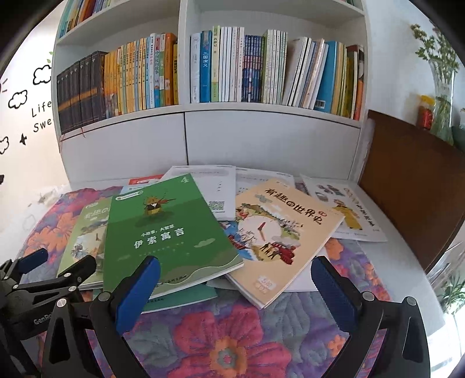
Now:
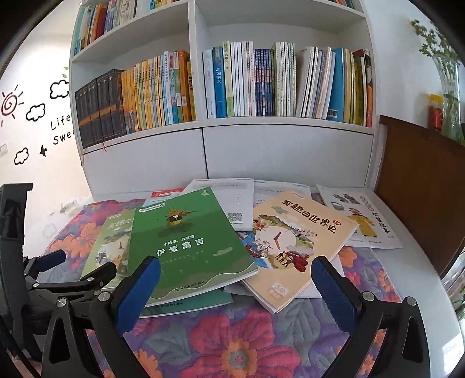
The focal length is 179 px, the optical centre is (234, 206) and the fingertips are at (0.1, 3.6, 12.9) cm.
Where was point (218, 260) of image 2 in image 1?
[200, 252]
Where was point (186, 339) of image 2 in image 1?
[170, 339]
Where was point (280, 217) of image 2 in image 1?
[264, 207]
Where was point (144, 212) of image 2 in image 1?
[121, 200]
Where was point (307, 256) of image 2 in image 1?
[294, 247]
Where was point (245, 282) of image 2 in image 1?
[229, 275]
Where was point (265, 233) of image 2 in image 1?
[248, 223]
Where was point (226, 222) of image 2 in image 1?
[207, 211]
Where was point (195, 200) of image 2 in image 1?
[174, 187]
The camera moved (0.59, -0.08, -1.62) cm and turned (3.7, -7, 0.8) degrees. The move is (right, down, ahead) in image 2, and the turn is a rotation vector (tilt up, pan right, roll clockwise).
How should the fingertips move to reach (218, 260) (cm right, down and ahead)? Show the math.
Same point in image 1: (200, 252)
Lens distortion: small
Without the rotation = (200, 252) rotated by (-3.7, 7, -0.8) degrees = (223, 264)
Shift in x = 223 - 218 = 5 px, too small to triangulate
Depth ≈ 21.3 cm
Right of the camera ≈ -1.9 cm
Down from the camera ≈ 6.7 cm
Offset = (right, down, depth) - fingertips = (-1.9, 6.7, 21.3) - (0.1, 3.6, 12.9) = (-2.0, 3.1, 8.4) cm
Between the fingers? no
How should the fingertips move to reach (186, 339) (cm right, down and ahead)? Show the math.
Same point in image 1: (170, 339)
Lens distortion: too large to triangulate
Depth ≈ 15.5 cm
Right of the camera ≈ -5.3 cm
Down from the camera ≈ 15.0 cm
Offset = (right, down, depth) - fingertips = (-5.3, 15.0, 15.5) - (0.1, 3.6, 12.9) = (-5.4, 11.4, 2.6) cm
Between the fingers? no
